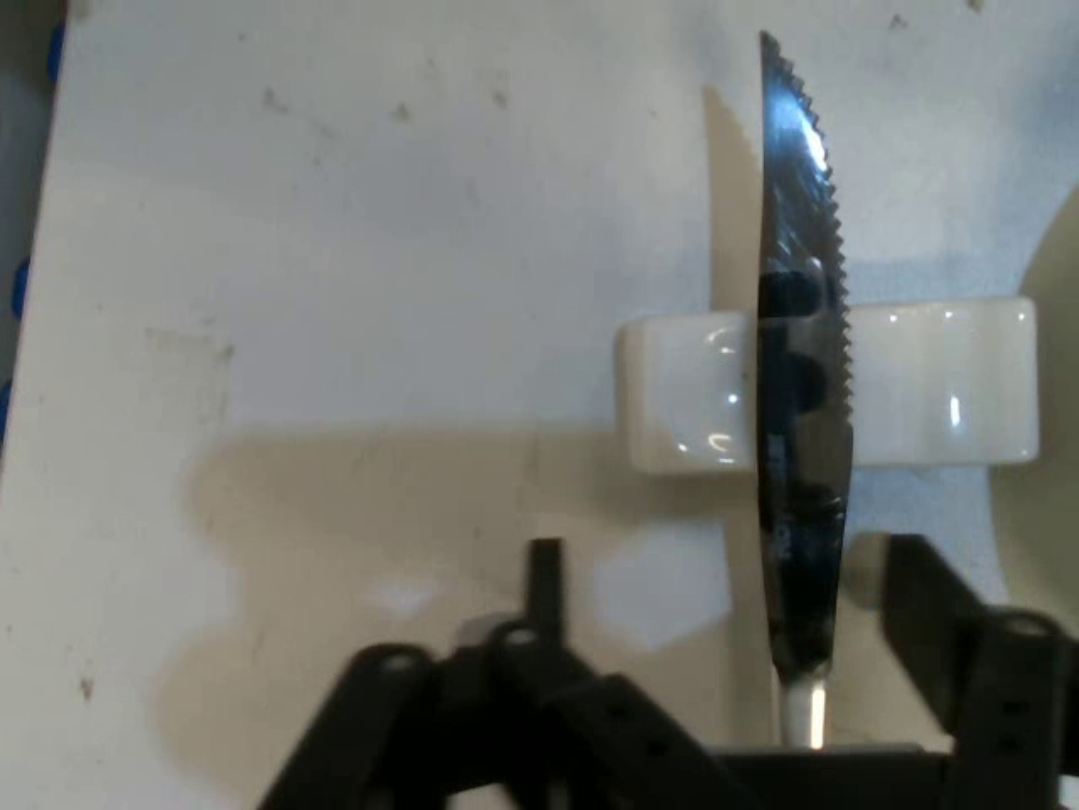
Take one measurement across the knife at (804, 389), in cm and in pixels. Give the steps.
Real size ~ 1.6 cm
Opposite edges: (757, 389), (848, 389)
Apparent size = 848 - 757 = 91 px
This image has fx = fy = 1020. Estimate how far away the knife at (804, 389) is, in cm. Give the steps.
Depth = focal length * real size / apparent size = 1020 * 1.6 / 91 = 17.9 cm
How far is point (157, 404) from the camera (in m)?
0.217
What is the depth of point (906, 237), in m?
0.207
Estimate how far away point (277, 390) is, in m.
0.215
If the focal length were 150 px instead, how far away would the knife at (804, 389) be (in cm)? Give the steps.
Depth = focal length * real size / apparent size = 150 * 1.6 / 91 = 2.6 cm
